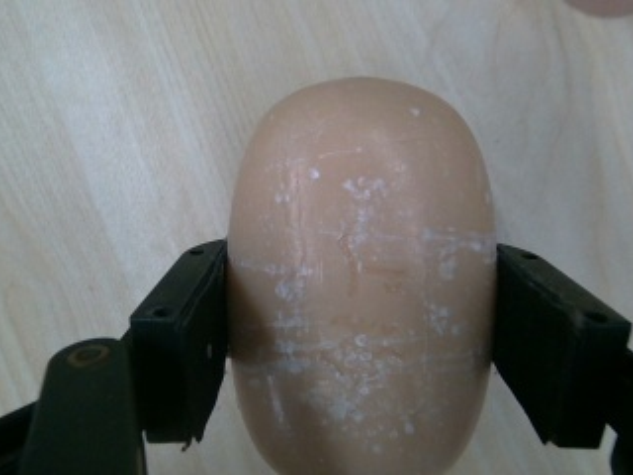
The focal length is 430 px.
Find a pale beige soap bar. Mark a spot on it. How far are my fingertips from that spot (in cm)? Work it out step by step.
Where the fingertips would meet: pixel (347, 262), depth ≈ 11.2 cm
Pale beige soap bar: pixel (362, 276), depth ≈ 7.0 cm
Ahead = object depth - fingertip depth = 7.0 - 11.2 = -4.2 cm
Right of the fingertips ≈ -0.1 cm
Down from the fingertips ≈ 0.0 cm
Total distance = sqrt(ahead^2 + right^2 + down^2) = sqrt((-4.2)^2 + (-0.1)^2 + 0.0^2) = 4.2 cm
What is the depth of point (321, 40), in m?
0.133
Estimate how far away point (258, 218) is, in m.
0.074
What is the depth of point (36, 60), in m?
0.134
